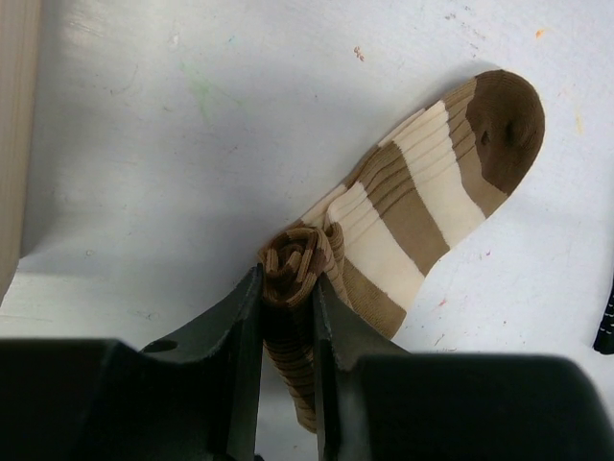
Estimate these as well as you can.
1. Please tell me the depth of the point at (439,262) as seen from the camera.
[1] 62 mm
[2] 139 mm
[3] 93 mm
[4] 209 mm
4
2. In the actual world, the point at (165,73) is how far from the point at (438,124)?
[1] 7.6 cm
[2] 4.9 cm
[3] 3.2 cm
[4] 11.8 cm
4
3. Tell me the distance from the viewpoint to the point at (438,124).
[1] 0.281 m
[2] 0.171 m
2
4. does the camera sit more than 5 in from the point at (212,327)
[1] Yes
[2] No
2
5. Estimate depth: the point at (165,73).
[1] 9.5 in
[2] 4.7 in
2
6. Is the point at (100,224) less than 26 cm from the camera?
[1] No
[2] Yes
2
